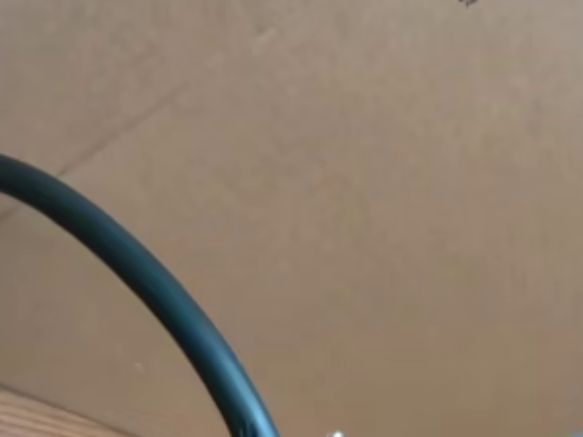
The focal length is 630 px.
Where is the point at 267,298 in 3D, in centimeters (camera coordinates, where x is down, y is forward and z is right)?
(6.8, 53.4, -2.0)

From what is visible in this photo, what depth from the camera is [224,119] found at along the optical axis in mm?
399

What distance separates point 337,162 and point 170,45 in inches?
5.27

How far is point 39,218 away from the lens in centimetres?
44.8

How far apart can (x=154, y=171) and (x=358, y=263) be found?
181 millimetres

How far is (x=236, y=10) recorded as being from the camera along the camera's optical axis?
34.7 cm

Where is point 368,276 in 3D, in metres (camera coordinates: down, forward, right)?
(0.049, 0.524, 0.064)

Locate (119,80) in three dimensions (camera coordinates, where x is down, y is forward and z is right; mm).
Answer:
(-79, 373, -99)

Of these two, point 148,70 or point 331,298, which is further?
point 331,298

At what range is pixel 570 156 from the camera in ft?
1.435

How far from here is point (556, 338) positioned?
24.16 inches

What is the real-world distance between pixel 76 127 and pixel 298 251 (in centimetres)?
18.7

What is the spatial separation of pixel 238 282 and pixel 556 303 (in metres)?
0.295

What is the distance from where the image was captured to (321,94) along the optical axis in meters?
0.390

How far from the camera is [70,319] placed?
0.534 m

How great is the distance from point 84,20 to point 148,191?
0.417 feet

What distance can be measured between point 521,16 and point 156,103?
0.714ft

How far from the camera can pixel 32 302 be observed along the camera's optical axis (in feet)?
1.682

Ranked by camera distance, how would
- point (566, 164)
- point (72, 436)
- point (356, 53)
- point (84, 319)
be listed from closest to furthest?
point (356, 53) < point (566, 164) < point (84, 319) < point (72, 436)

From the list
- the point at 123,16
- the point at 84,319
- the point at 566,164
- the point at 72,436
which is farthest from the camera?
the point at 72,436

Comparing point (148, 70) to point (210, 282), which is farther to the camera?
point (210, 282)

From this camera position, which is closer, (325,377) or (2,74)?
(2,74)

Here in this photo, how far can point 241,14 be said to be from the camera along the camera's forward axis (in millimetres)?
349
